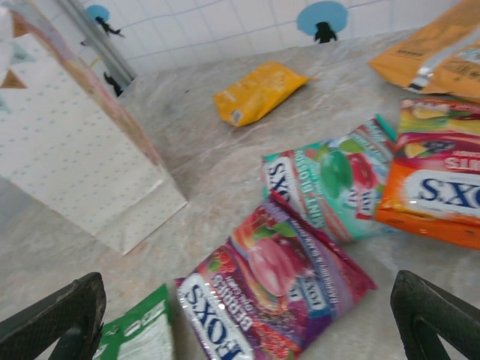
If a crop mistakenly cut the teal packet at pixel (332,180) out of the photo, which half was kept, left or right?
Left

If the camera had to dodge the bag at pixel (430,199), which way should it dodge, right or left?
Left

